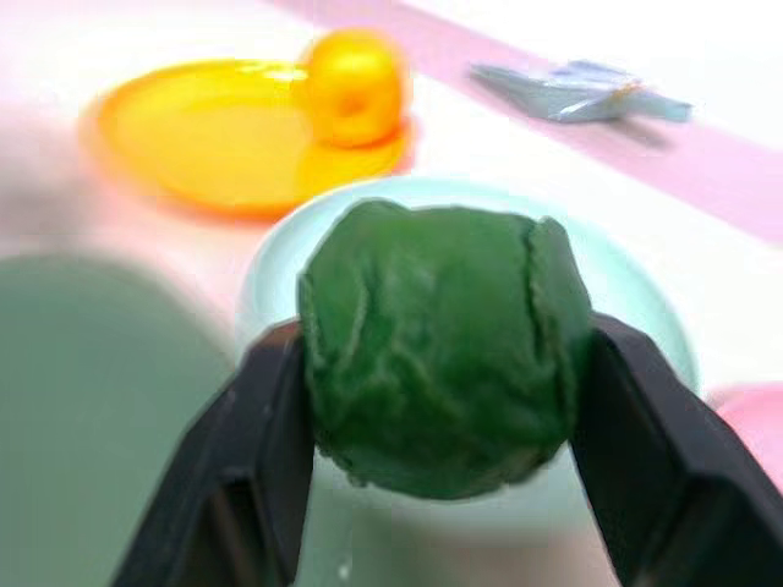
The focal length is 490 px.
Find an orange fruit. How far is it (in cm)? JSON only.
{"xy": [355, 86], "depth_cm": 31.5}
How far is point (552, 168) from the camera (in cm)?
35.5
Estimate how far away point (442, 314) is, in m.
0.07
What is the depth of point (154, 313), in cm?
20.9
